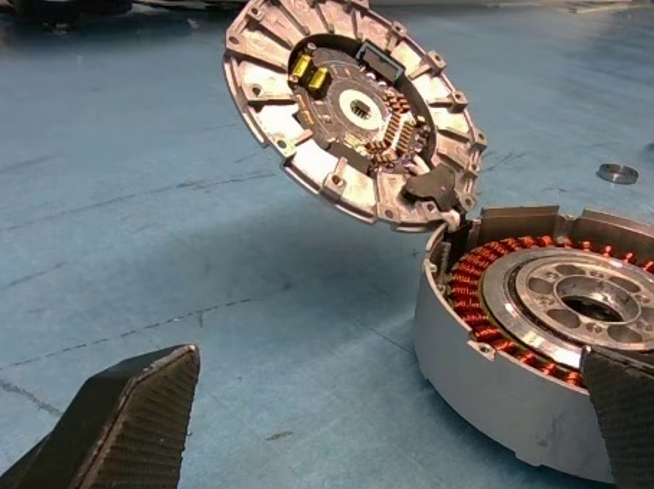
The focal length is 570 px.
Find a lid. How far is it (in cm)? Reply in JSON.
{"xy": [363, 115], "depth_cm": 18.2}
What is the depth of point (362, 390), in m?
0.157
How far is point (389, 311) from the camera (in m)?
0.188
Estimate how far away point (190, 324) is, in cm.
17.3
